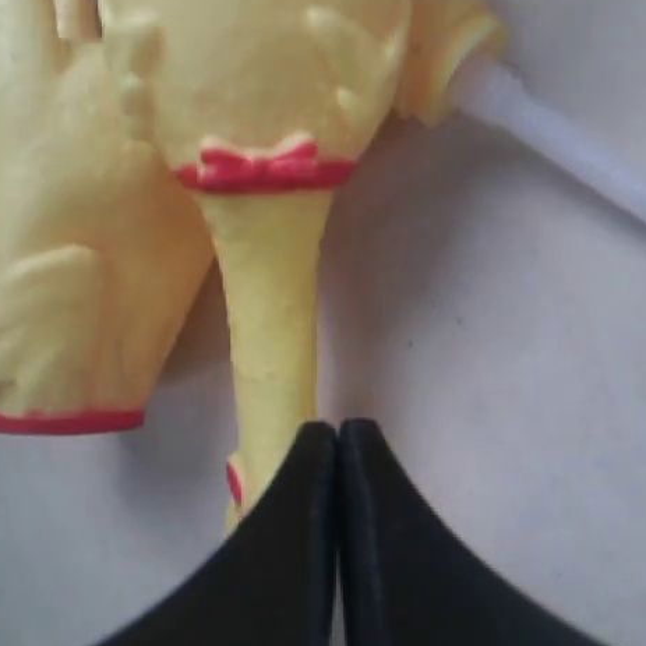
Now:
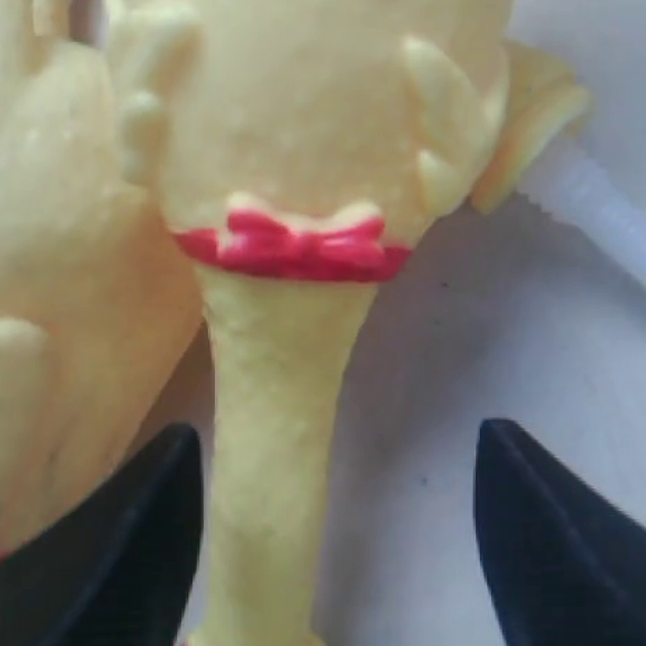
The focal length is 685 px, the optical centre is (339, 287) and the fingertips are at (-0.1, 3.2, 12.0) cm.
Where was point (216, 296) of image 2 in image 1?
[209, 214]
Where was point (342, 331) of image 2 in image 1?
[303, 229]
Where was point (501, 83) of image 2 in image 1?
[401, 26]
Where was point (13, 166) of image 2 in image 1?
[57, 137]
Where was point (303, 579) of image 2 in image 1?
[302, 407]
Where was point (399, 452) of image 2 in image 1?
[389, 325]
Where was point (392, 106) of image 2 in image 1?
[307, 60]
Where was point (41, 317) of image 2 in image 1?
[94, 242]
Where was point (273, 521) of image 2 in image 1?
[274, 369]
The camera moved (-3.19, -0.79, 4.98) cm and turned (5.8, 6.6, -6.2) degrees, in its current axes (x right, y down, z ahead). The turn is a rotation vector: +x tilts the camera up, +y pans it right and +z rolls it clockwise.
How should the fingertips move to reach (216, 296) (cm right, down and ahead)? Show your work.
Match in image 1: (209, 214)
Lens distortion: small
Without the rotation = (209, 214) rotated by (-5.8, -6.6, 6.2) degrees = (131, 264)
Disparity in x = 131 - 216 = -85 px
Pixels from centre = 131 - 339 = -208 px
Depth = (focal length × move right - pixels from centre × move ahead) / disparity = (685 × (-3.19) - (-208) × 4.98) / (-85) = (-2185.15 - (-1035.84)) / (-85) = -1149.31 / (-85) = 13.5 cm
Right of the camera = (x - centre x) × depth / focal length = (216 - 339) × 13.5 / 685 = -2.4 cm
Down from the camera = (y - centre y) × depth / focal length = (296 - 287) × 13.5 / 685 = 0.2 cm
From the fingertips = (right, down, depth) - fingertips = (-2.4, 0.2, 13.5) - (-0.1, 3.2, 12.0) = (-2.3, -3.0, 1.5) cm
Between the fingers? no
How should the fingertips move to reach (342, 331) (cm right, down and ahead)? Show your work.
Match in image 1: (303, 229)
Lens distortion: small
Without the rotation = (303, 229) rotated by (-5.8, -6.6, 6.2) degrees = (226, 290)
Disparity in x = 226 - 342 = -116 px
Pixels from centre = 226 - 339 = -113 px
Depth = (focal length × move right - pixels from centre × move ahead) / disparity = (685 × (-3.19) - (-113) × 4.98) / (-116) = (-2185.15 - (-562.74)) / (-116) = -1622.41 / (-116) = 14.0 cm
Right of the camera = (x - centre x) × depth / focal length = (342 - 339) × 14.0 / 685 = 0.1 cm
Down from the camera = (y - centre y) × depth / focal length = (331 - 287) × 14.0 / 685 = 0.9 cm
From the fingertips = (right, down, depth) - fingertips = (0.1, 0.9, 14.0) - (-0.1, 3.2, 12.0) = (0.2, -2.3, 2.0) cm
Between the fingers? no
